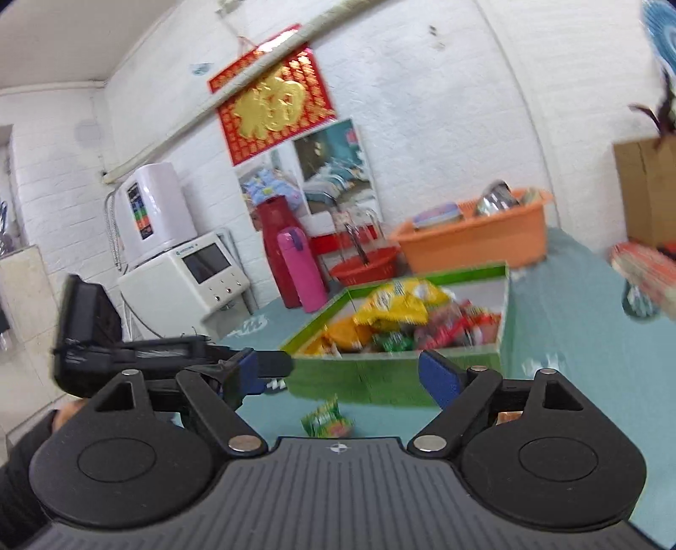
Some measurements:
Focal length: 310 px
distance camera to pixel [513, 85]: 55.7 cm
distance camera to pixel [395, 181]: 74.5 cm
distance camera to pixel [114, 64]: 88.2 cm
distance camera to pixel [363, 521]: 3.7 cm
